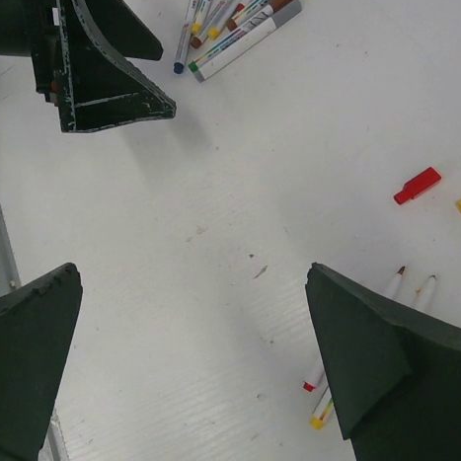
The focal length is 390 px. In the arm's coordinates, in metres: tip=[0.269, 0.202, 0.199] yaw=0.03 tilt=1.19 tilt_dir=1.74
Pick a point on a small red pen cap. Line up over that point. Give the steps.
Small red pen cap: pixel (429, 177)
Going straight down, the gripper lands at: (272, 307)
Offset right in the image ≈ 0.126 m
Offset up in the image ≈ 0.091 m
Image right, in the arm's axes = (cos(yaw), sin(yaw)) = (cos(0.03), sin(0.03)) = (1.000, 0.030)
Image up, in the arm's axes = (-sin(yaw), cos(yaw)) = (-0.030, 1.000)
Move = offset right × image right + offset up × image up = 0.126 × (1.000, 0.030) + 0.091 × (-0.030, 1.000) = (0.123, 0.095) m
New position = tip + move = (0.269, 0.202) + (0.123, 0.095) = (0.392, 0.297) m
Distance to move = √(0.123² + 0.095²) = 0.155 m
Already lined up (within 0.02 m)? 0.155 ≥ 0.02, so no
